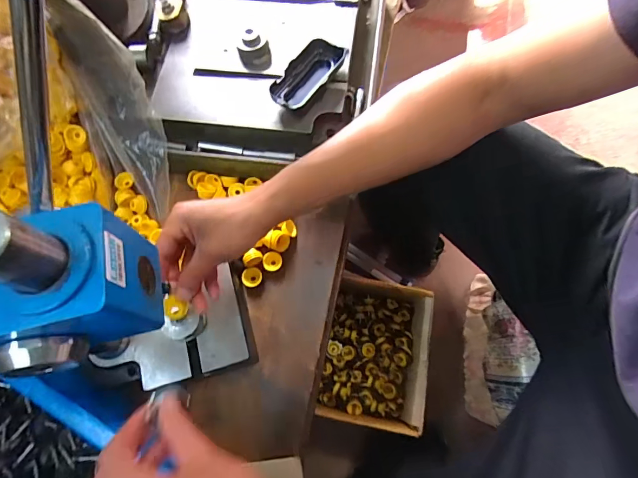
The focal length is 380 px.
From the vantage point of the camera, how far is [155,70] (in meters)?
0.524

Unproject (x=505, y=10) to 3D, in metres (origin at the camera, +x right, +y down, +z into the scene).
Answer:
(0.536, -0.659, 1.102)

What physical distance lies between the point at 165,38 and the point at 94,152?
18.4cm

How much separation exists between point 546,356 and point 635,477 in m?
0.145

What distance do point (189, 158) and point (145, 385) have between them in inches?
10.86

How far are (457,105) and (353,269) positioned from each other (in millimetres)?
562

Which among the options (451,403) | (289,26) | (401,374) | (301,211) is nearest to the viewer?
(301,211)

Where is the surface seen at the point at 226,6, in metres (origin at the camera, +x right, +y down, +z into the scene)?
(-0.134, -0.336, 0.553)

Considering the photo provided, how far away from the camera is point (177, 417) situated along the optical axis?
262 millimetres

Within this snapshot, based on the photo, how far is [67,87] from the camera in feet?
1.591

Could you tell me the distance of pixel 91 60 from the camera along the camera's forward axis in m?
0.510

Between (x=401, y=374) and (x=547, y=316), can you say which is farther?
(x=401, y=374)

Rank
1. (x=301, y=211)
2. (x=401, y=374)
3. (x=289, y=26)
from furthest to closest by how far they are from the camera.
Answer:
(x=401, y=374)
(x=289, y=26)
(x=301, y=211)

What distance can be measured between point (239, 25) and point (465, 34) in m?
0.831

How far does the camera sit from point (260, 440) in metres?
0.419

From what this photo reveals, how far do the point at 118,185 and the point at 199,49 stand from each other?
0.707 feet

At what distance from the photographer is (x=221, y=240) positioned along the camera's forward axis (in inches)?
13.68

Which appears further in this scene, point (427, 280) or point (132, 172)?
point (427, 280)

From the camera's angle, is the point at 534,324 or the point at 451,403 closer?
the point at 534,324

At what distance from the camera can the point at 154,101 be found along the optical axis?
19.33 inches

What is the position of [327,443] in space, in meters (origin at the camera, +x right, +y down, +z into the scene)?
(0.018, 0.430, 0.804)

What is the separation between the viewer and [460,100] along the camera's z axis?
348 millimetres

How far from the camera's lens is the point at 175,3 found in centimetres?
52.2
